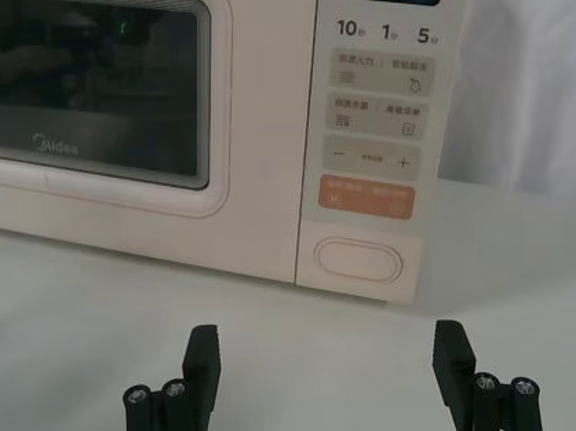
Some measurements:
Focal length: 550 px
Q1. How long is the button in reality? A rough figure will do.
A1. It measures roughly 6 cm.

Q2. Estimate the distance between the camera and the button. A rough figure will do.
A2. 36 cm, roughly.

Q3. Can you tell how far the control panel is from the camera? A rough figure will do.
A3. I'd estimate 31 cm.

